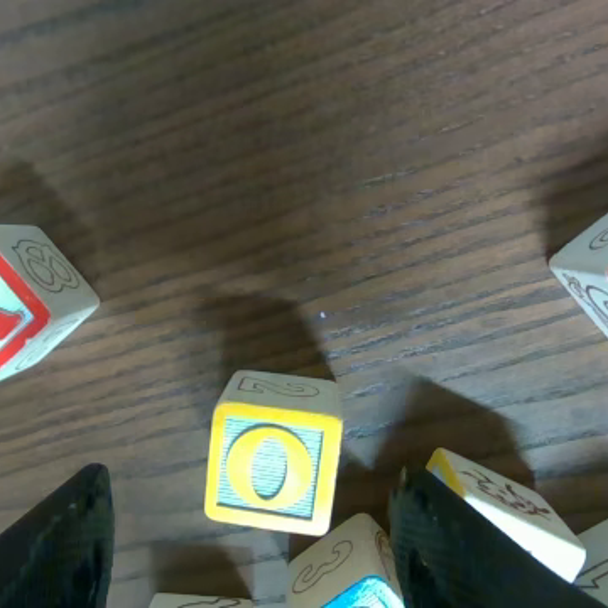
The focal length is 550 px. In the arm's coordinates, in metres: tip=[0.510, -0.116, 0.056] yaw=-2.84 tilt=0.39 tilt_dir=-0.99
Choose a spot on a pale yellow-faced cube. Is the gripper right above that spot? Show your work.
Pale yellow-faced cube: at (507, 504)
Going straight down, the gripper lands at: (257, 443)
Gap right in the image ≈ 0.057 m
Gap up in the image ≈ -0.015 m
Image right, in the arm's axes = (cos(yaw), sin(yaw)) = (cos(-2.84), sin(-2.84)) = (-0.955, -0.297)
Image up, in the arm's axes = (-sin(yaw), cos(yaw)) = (0.297, -0.955)
Move = gap right × image right + gap up × image up = 0.057 × (-0.955, -0.297) + (-0.015) × (0.297, -0.955) = (-0.059, -0.003) m
Target = tip + move = (0.510, -0.116) + (-0.059, -0.003) = (0.451, -0.119) m
Length of the move = √((-0.059)² + (-0.003)²) = 0.059 m
Lined up (within 0.02 m)? 0.059 ≥ 0.02, so no
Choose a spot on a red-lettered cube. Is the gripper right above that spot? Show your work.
Red-lettered cube: at (0, 298)
Going straight down, the gripper lands at: (257, 443)
Gap right in the image ≈ -0.060 m
Gap up in the image ≈ 0.031 m
Image right, in the arm's axes = (cos(yaw), sin(yaw)) = (cos(-2.84), sin(-2.84)) = (-0.955, -0.297)
Image up, in the arm's axes = (-sin(yaw), cos(yaw)) = (0.297, -0.955)
Move = gap right × image right + gap up × image up = -0.060 × (-0.955, -0.297) + 0.031 × (0.297, -0.955) = (0.067, -0.012) m
Target = tip + move = (0.510, -0.116) + (0.067, -0.012) = (0.577, -0.128) m
Length of the move = √(0.067² + (-0.012)²) = 0.068 m
Lined up (within 0.02 m)? 0.068 ≥ 0.02, so no
